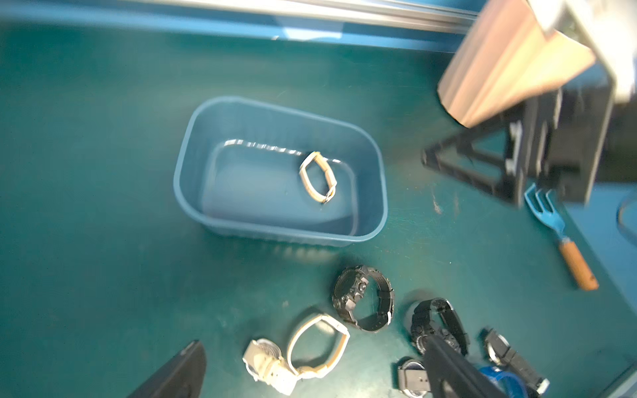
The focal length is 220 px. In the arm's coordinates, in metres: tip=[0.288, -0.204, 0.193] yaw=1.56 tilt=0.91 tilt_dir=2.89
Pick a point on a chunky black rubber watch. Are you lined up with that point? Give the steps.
Chunky black rubber watch: pixel (352, 282)
Spot straight below the gripper: (268, 323)
Error right in the picture: about 0.089 m
Error up in the picture: about 0.040 m
Picture right, in the arm's axes = (cos(yaw), sin(yaw)) = (cos(1.56), sin(1.56)) = (0.011, 1.000)
Picture up, in the arm's axes = (-sin(yaw), cos(yaw)) = (-1.000, 0.011)
Move = error right * picture right + error up * picture up = 0.089 * (0.011, 1.000) + 0.040 * (-1.000, 0.011) = (-0.039, 0.089) m
New position = tip + move = (0.288, -0.204) + (-0.039, 0.089) = (0.249, -0.115) m
Distance to move = sqrt((-0.039)^2 + 0.089^2) = 0.097 m
Lined up (within 0.02 m)? 0.097 >= 0.02, so no
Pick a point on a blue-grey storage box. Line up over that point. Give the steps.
Blue-grey storage box: pixel (248, 143)
Spot straight below the gripper: (268, 323)
Error right in the picture: about -0.046 m
Error up in the picture: about 0.221 m
Picture right, in the arm's axes = (cos(yaw), sin(yaw)) = (cos(1.56), sin(1.56)) = (0.011, 1.000)
Picture up, in the arm's axes = (-sin(yaw), cos(yaw)) = (-1.000, 0.011)
Move = error right * picture right + error up * picture up = -0.046 * (0.011, 1.000) + 0.221 * (-1.000, 0.011) = (-0.222, -0.044) m
New position = tip + move = (0.288, -0.204) + (-0.222, -0.044) = (0.066, -0.248) m
Distance to move = sqrt((-0.222)^2 + (-0.044)^2) = 0.226 m
Lined up already (within 0.02 m)? 0.226 >= 0.02, so no
